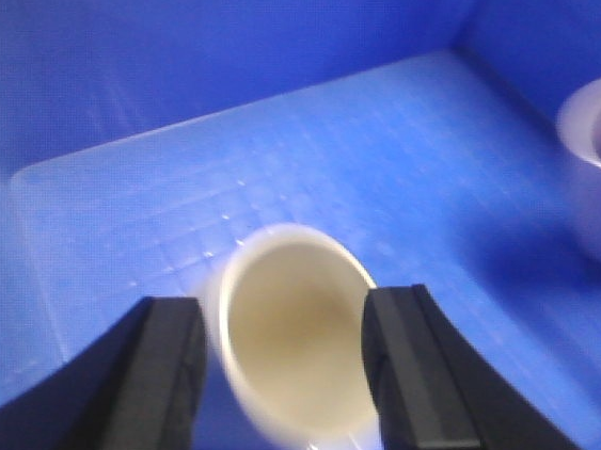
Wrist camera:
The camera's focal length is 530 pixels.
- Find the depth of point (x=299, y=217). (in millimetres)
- 345 mm.
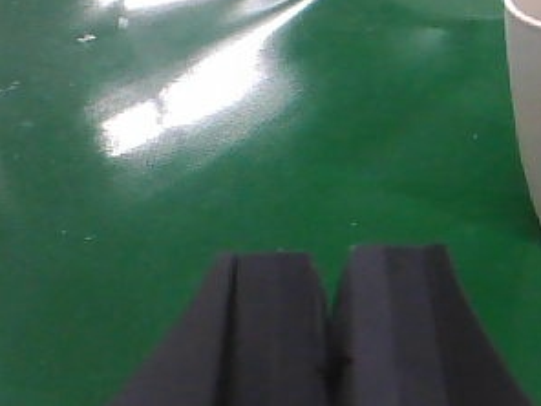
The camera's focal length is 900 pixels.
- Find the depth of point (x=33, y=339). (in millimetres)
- 366 mm.
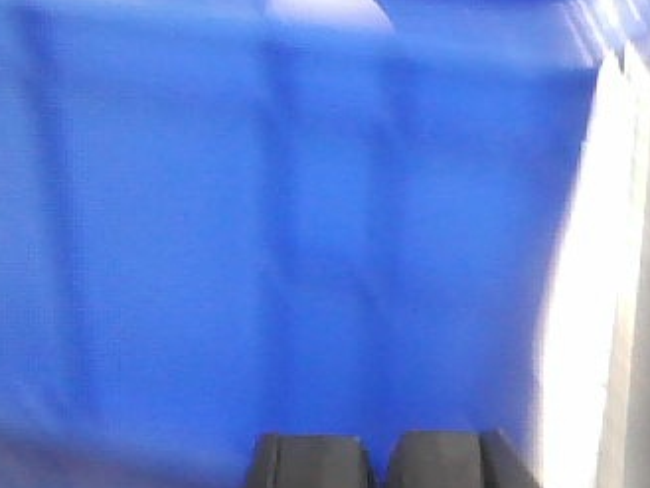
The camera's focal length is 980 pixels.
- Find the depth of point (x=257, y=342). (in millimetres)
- 278 mm.
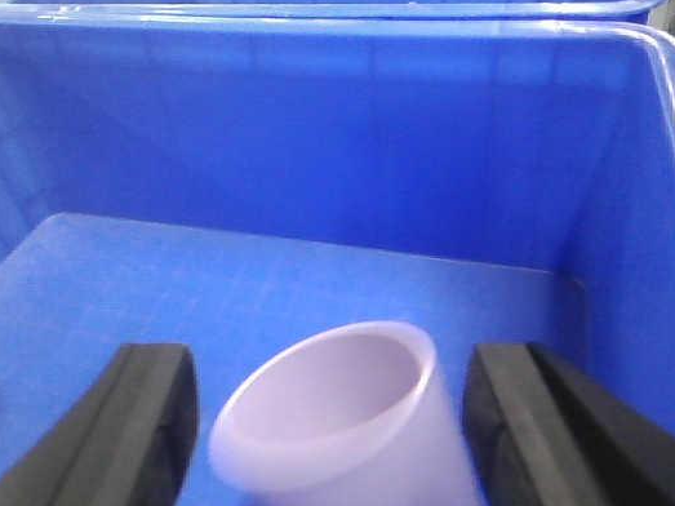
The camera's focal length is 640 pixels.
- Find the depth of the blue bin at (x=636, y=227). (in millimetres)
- 268 mm.
